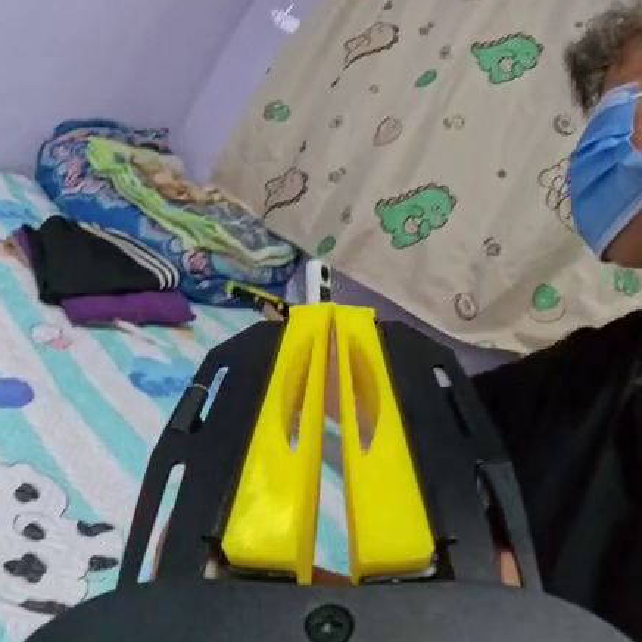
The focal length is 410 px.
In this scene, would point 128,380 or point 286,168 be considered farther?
point 286,168

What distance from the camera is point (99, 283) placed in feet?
3.024

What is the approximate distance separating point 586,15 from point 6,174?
260.8 centimetres

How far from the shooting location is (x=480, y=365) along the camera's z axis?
1509 millimetres

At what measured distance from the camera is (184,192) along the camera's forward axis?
1586 mm

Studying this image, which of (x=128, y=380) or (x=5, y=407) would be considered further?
(x=128, y=380)

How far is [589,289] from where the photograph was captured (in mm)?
1342

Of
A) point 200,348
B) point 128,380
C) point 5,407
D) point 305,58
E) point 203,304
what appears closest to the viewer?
point 5,407

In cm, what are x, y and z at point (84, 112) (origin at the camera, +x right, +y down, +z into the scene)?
(-116.7, -99.9, 168.8)

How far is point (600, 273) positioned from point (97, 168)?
2.037m

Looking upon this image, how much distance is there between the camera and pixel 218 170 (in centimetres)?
192.1

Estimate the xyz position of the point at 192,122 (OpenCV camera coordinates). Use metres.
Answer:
(-0.747, -1.121, 2.148)

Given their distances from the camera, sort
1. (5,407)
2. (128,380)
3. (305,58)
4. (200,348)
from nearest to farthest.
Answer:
(5,407), (128,380), (200,348), (305,58)

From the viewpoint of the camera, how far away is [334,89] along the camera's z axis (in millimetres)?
1691

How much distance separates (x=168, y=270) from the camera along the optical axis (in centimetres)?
110.8

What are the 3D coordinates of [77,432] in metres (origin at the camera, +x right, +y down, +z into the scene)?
(-0.374, 0.172, 0.565)

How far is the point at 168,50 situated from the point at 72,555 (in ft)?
7.548

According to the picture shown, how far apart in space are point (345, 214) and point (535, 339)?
89.3 centimetres

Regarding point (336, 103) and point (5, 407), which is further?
point (336, 103)

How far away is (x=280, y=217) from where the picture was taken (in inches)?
70.74

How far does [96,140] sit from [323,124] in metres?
1.037

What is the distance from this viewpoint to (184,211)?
1419mm

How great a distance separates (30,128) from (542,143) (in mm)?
2195
